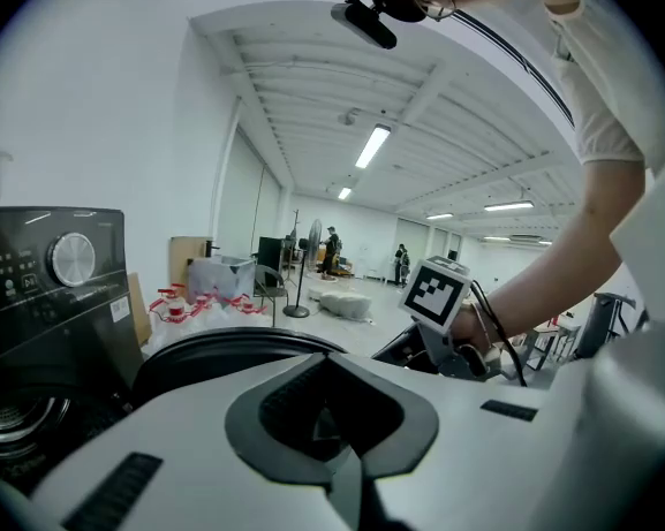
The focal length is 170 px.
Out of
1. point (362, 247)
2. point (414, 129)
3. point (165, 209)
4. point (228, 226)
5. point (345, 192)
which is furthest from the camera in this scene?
point (362, 247)

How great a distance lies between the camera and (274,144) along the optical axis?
2.906 meters

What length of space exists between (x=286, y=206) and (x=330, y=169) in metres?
1.751

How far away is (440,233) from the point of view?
5.279 meters

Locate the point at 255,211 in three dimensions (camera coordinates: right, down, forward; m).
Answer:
(-1.612, -1.148, 3.357)

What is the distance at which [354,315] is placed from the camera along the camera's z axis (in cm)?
273.8

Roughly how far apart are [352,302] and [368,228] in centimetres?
308.1

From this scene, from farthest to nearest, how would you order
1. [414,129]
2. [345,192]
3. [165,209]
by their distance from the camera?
[345,192]
[414,129]
[165,209]

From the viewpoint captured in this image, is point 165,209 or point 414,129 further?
point 414,129

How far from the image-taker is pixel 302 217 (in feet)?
16.822

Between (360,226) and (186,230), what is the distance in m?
4.530

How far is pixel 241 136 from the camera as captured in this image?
210.9 centimetres

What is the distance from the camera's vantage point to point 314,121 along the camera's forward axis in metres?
2.211

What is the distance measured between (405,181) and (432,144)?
1.646 metres

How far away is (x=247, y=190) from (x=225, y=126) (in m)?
1.403

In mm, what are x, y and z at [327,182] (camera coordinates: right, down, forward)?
(-117, -2430, 4786)

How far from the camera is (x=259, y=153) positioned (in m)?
2.918

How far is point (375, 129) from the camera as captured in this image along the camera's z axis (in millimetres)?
1756

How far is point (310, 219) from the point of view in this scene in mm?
5132

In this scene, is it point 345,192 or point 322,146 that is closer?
point 322,146

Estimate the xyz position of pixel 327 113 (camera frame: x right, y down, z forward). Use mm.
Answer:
(-38, -2156, 1996)

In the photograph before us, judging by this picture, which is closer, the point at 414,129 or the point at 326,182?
the point at 414,129

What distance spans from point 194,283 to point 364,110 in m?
2.838
